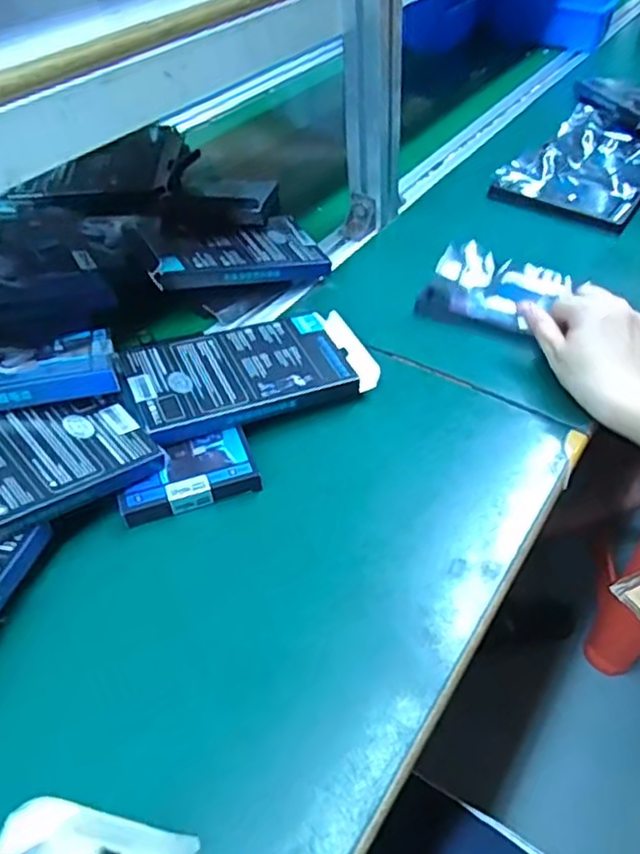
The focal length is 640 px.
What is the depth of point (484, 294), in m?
0.60
